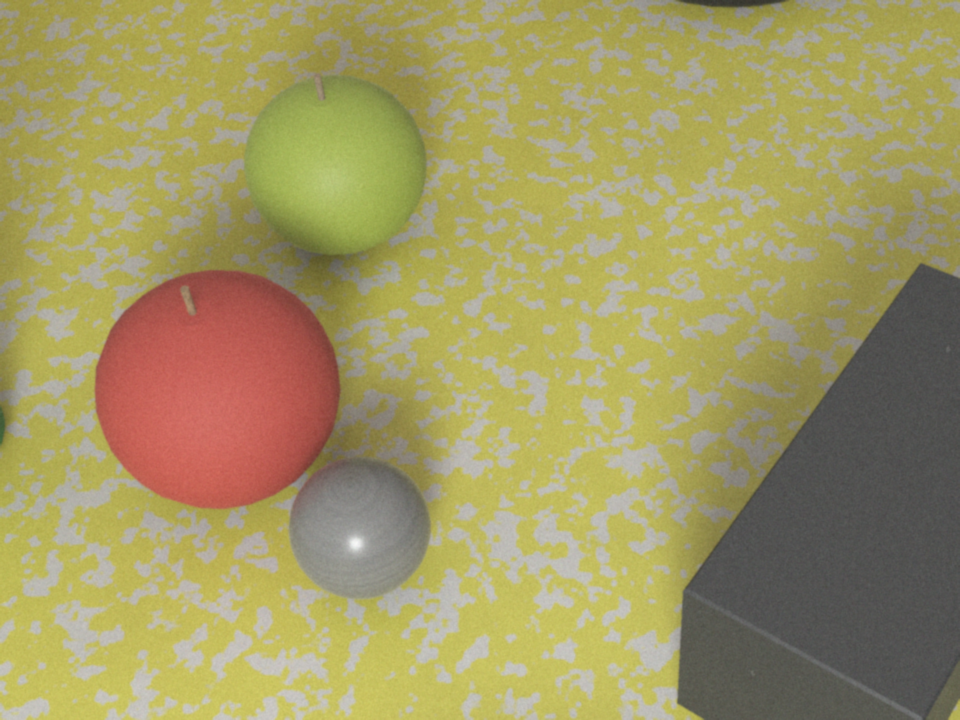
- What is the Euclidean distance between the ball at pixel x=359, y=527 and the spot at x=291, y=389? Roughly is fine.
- Approx. 5 centimetres.
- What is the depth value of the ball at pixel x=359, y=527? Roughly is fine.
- Approx. 39 centimetres.
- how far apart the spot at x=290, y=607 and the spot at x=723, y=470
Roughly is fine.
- Approx. 14 centimetres.
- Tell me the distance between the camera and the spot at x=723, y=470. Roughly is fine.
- Approx. 45 centimetres.
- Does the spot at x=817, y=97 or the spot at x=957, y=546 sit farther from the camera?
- The spot at x=817, y=97.
